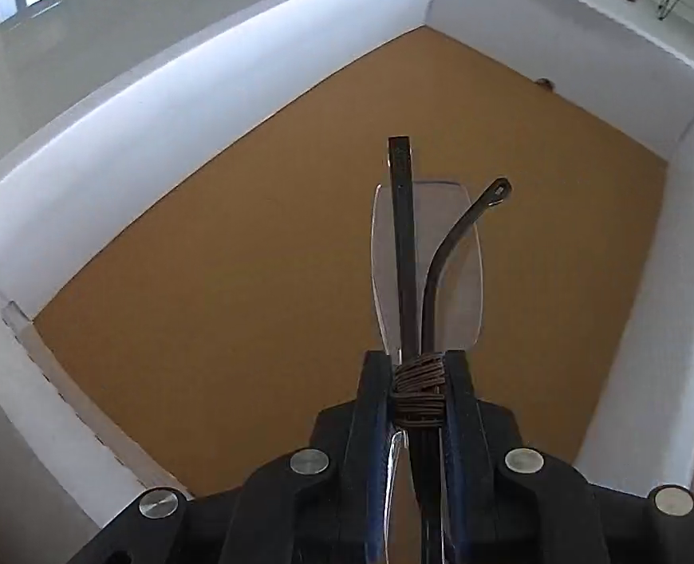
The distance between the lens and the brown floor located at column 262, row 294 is 0.284 m.
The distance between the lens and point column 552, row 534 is 0.064 m.
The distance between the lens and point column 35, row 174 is 0.206 m.
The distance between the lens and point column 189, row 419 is 0.240 m.
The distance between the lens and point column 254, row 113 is 0.340 m.
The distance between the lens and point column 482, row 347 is 0.278 m.
